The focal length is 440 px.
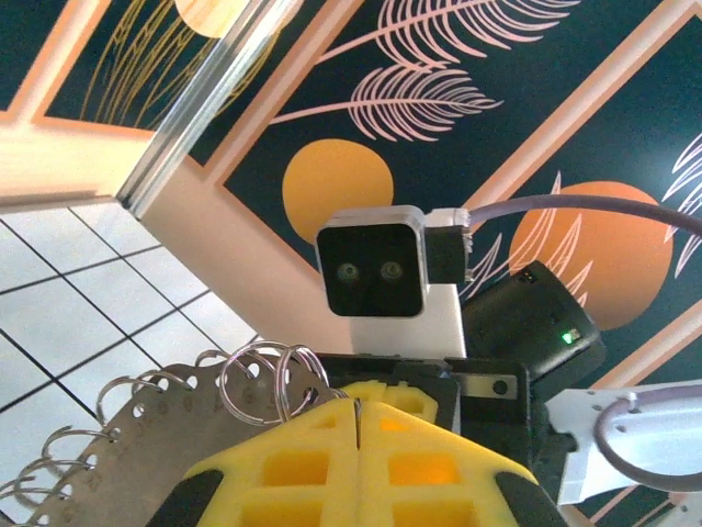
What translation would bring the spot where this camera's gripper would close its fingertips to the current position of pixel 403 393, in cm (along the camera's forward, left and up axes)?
(5.9, -1.8, -1.1)

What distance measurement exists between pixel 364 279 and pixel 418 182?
0.515m

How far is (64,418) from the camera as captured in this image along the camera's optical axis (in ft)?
1.181

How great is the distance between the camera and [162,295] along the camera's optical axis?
1.879 ft

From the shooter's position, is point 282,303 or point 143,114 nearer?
point 143,114

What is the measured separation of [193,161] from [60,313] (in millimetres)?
356

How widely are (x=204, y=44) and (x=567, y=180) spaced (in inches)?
21.87

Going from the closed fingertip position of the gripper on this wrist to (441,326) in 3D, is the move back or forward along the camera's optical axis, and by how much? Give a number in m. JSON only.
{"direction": "forward", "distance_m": 0.090}

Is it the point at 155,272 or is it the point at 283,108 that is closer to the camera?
the point at 155,272

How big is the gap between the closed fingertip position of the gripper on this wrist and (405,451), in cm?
2.4

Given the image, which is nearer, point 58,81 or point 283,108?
point 58,81

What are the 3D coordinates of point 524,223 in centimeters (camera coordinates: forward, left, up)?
(65.3, -26.6, 6.4)

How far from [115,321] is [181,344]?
0.081 meters

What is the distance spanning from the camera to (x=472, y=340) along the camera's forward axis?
0.240m

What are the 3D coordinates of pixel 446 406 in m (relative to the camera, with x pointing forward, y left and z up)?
(0.145, -0.033, -0.047)

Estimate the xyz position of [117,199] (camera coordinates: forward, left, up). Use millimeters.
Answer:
(710, 380, 110)

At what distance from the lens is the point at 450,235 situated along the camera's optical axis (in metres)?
0.168

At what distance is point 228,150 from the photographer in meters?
0.701

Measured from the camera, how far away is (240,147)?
2.286 feet

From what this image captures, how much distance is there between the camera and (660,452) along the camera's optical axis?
279 mm

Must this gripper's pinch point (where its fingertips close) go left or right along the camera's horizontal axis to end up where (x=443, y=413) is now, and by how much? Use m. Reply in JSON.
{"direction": "right", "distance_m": 0.030}

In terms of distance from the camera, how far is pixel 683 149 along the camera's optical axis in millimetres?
595

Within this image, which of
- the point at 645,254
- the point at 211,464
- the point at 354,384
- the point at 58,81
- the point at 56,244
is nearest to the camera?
the point at 211,464

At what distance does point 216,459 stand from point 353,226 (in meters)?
0.114

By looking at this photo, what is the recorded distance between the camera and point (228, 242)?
2.413ft

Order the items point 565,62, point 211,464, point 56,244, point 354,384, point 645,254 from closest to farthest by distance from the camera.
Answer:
point 211,464
point 354,384
point 56,244
point 565,62
point 645,254
